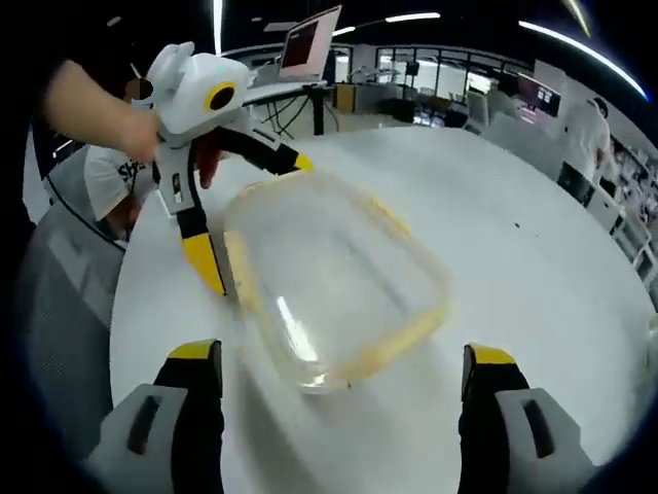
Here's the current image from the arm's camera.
Query: Estimate how far from the lens the surface at (179, 115) is.
Result: 3.8 in
Query: Camera distance of the surface at (253, 340)?
Result: 6.3 in
Query: Let me check the distance from the surface at (455, 86) to the surface at (253, 340).
Result: 233.2 in
Query: What's the distance to the surface at (288, 171) from the camera position?
Result: 8.2 in
Query: please estimate depth for the surface at (328, 238)
Result: 9.7 in
